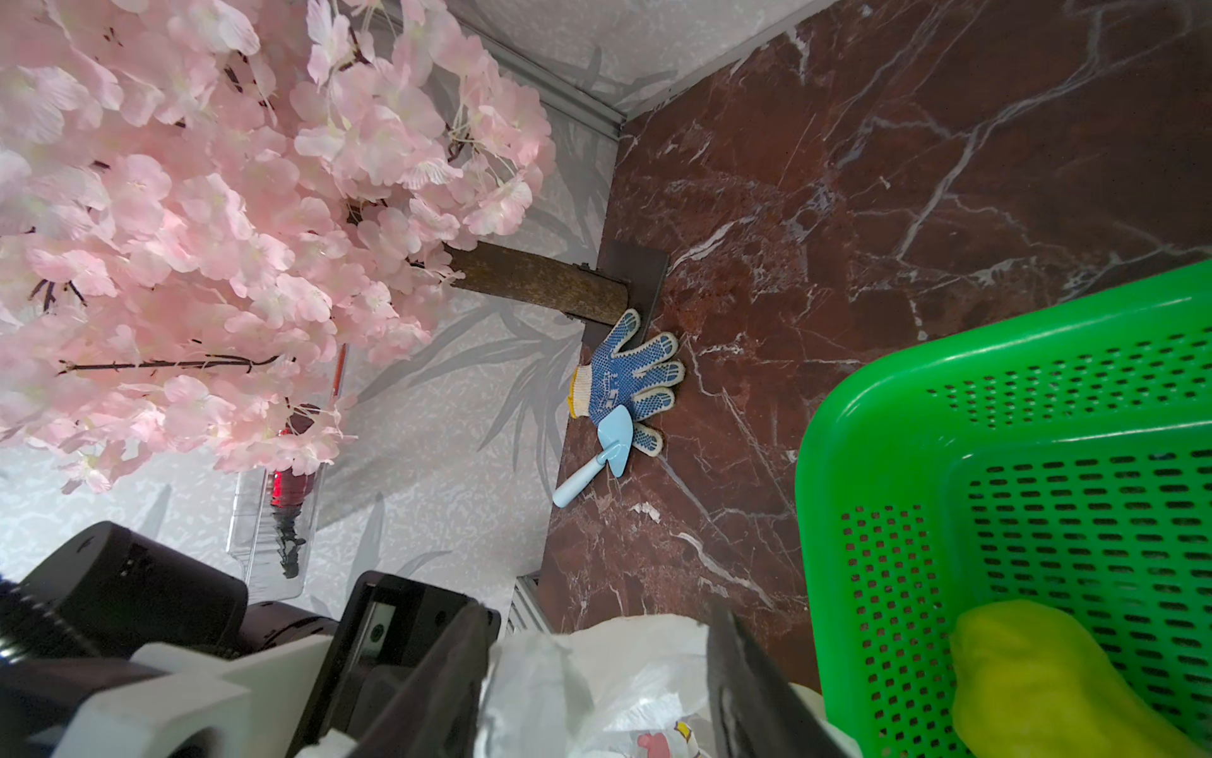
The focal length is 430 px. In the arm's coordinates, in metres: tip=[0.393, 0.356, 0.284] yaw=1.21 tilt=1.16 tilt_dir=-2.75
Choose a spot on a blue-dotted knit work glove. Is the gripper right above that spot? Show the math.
Blue-dotted knit work glove: at (633, 377)
Going straight down, the gripper lands at: (1008, 559)
Gap right in the image ~ -0.314 m
Gap up in the image ~ 0.170 m
Image right, in the arm's axes = (cos(yaw), sin(yaw)) = (cos(1.21), sin(1.21)) = (0.353, 0.936)
Image up, in the arm's axes = (-sin(yaw), cos(yaw)) = (-0.936, 0.353)
Move = gap right * image right + gap up * image up = -0.314 * (0.353, 0.936) + 0.170 * (-0.936, 0.353) = (-0.270, -0.234) m
Goal = tip + move = (0.393, 0.356) + (-0.270, -0.234) = (0.123, 0.122) m
Distance to move = sqrt((-0.270)**2 + (-0.234)**2) = 0.357 m
Lined up (within 0.02 m)? 0.357 >= 0.02, so no
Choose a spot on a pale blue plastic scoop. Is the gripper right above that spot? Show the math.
Pale blue plastic scoop: at (616, 430)
Going straight down, the gripper lands at: (1008, 559)
Gap right in the image ~ -0.340 m
Gap up in the image ~ 0.112 m
Image right, in the arm's axes = (cos(yaw), sin(yaw)) = (cos(1.21), sin(1.21)) = (0.353, 0.936)
Image up, in the arm's axes = (-sin(yaw), cos(yaw)) = (-0.936, 0.353)
Move = gap right * image right + gap up * image up = -0.340 * (0.353, 0.936) + 0.112 * (-0.936, 0.353) = (-0.225, -0.279) m
Goal = tip + move = (0.393, 0.356) + (-0.225, -0.279) = (0.168, 0.077) m
Distance to move = sqrt((-0.225)**2 + (-0.279)**2) = 0.358 m
Lined up (within 0.02 m)? 0.358 >= 0.02, so no
